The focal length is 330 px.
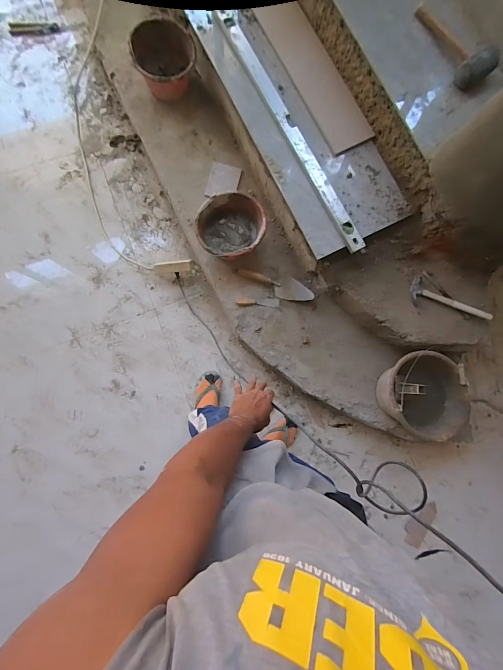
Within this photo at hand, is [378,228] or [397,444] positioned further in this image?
[397,444]

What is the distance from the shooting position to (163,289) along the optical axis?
1.41 m

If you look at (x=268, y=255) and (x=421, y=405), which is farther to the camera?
(x=268, y=255)

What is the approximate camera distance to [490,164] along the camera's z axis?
2.583ft

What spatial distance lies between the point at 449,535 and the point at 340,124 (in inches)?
65.96

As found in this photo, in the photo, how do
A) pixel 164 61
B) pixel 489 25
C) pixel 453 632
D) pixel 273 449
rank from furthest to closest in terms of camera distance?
pixel 164 61
pixel 489 25
pixel 273 449
pixel 453 632

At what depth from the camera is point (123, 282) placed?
139.9 cm

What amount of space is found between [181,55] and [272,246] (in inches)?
31.82

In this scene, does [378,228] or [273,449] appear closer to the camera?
[273,449]

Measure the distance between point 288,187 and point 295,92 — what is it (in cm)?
33.9

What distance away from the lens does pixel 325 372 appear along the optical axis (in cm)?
126.0

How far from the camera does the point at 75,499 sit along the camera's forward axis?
51.74 inches

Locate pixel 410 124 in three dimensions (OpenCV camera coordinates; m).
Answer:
(0.463, -0.612, 0.946)

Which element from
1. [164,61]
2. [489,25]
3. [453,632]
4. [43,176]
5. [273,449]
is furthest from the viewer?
[43,176]

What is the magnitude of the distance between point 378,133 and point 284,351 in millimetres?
814

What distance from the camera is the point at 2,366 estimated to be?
4.357ft

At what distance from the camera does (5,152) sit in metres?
1.38

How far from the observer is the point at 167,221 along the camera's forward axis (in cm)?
143.5

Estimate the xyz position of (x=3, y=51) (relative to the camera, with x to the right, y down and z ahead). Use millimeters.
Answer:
(-1079, -1235, 1415)

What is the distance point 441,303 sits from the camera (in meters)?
1.10

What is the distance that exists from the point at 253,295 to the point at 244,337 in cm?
16.8

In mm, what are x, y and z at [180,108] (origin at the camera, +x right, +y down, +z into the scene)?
(-282, -893, 1282)

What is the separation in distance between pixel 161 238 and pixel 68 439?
3.044ft
